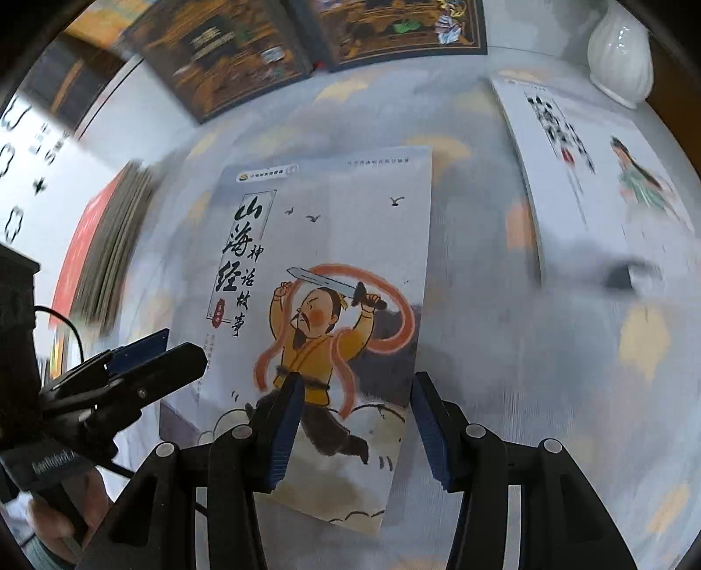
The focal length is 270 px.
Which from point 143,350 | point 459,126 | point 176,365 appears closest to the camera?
point 176,365

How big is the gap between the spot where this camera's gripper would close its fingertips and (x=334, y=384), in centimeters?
1.1

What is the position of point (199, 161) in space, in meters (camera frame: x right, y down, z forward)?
(-0.193, -0.187, 0.259)

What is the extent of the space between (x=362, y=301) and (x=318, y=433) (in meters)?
0.072

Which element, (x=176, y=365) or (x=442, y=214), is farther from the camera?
(x=442, y=214)

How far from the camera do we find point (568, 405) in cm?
9.8

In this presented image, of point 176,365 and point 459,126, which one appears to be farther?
point 459,126

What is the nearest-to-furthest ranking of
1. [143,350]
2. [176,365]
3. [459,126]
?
[176,365]
[143,350]
[459,126]

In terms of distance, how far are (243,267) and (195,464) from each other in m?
0.134

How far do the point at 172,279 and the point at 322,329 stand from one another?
161 millimetres

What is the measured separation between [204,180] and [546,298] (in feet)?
1.044

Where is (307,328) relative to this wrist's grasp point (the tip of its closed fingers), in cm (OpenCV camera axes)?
(-2.6, -2.7, 1.5)

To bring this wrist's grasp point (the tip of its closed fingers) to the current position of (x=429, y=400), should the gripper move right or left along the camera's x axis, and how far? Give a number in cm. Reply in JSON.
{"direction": "right", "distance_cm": 2.7}

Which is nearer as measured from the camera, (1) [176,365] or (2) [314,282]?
(1) [176,365]

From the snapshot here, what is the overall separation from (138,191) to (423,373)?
0.385m

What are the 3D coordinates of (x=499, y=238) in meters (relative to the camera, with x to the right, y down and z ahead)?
(0.081, -0.040, 0.131)

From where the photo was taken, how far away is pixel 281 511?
0.126 m

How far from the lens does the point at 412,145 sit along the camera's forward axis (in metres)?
0.166

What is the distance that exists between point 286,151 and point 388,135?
9.1 cm

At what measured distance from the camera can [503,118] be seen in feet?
0.503

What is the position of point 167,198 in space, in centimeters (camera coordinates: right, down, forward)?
(-23.3, -14.0, 25.6)

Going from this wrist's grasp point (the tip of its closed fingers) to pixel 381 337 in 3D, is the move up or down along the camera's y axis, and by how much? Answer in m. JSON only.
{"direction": "up", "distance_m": 0.024}

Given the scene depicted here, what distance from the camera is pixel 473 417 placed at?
11.4 cm

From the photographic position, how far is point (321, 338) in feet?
0.457

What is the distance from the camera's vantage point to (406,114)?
18.0 cm

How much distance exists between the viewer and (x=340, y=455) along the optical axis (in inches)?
4.89

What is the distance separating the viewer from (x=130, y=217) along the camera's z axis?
0.236 meters
